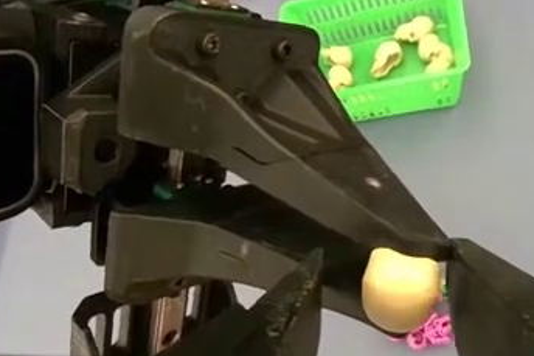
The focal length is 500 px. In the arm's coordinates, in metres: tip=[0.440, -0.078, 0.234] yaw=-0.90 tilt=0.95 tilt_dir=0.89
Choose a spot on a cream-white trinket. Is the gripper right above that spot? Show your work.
Cream-white trinket: pixel (396, 293)
Where the gripper would land: (381, 271)
Gap right in the image ≈ 0.005 m
Gap up in the image ≈ -0.009 m
Image right, in the arm's axes = (cos(yaw), sin(yaw)) = (cos(-0.90), sin(-0.90)) = (0.622, -0.783)
Image up, in the arm's axes = (-sin(yaw), cos(yaw)) = (0.783, 0.622)
Move = gap right * image right + gap up * image up = 0.005 * (0.622, -0.783) + (-0.009) * (0.783, 0.622) = (-0.004, -0.010) m
New position = tip + move = (0.440, -0.078) + (-0.004, -0.010) = (0.436, -0.088) m
Distance to move = sqrt((-0.004)^2 + (-0.010)^2) = 0.011 m
Lined up (within 0.02 m)? 0.011 < 0.02, so yes
